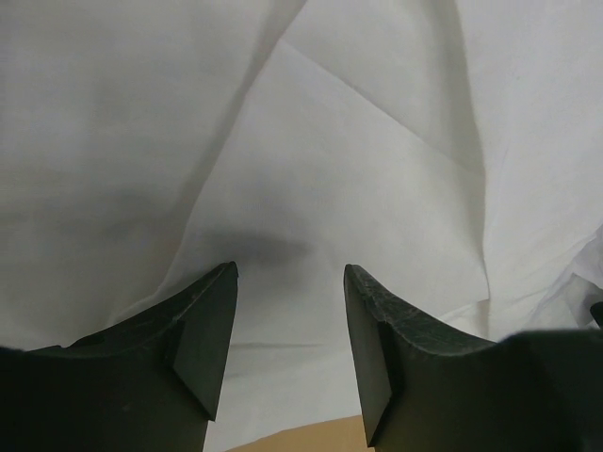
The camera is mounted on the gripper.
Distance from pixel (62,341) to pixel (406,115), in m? ~0.15 metres.
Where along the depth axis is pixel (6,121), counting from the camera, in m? ~0.09 metres.
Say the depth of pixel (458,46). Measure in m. ~0.13 metres.
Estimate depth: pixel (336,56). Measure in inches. ~5 inches.
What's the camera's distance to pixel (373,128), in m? ~0.14 metres.
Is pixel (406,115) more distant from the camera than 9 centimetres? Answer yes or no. Yes.
